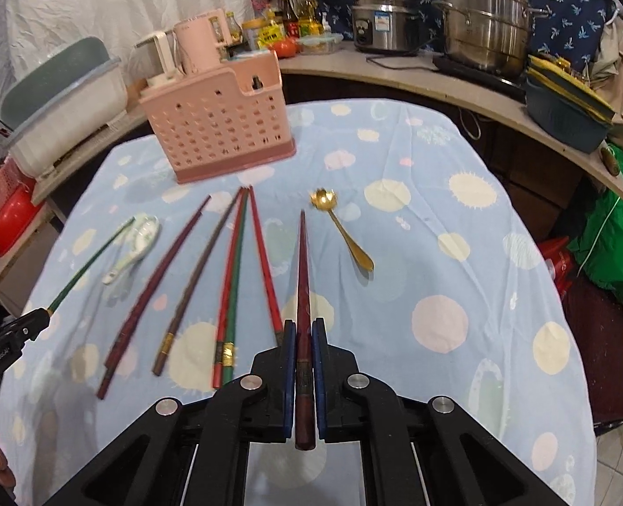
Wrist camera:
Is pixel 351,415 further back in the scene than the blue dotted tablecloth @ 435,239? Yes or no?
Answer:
no
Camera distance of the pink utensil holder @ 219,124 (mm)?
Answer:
310 mm
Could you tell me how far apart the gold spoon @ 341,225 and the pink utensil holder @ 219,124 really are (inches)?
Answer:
8.1 in
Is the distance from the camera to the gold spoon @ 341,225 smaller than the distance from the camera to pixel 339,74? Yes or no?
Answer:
yes
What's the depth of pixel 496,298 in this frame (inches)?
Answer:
7.6 in
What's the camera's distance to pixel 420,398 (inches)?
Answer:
6.2 in
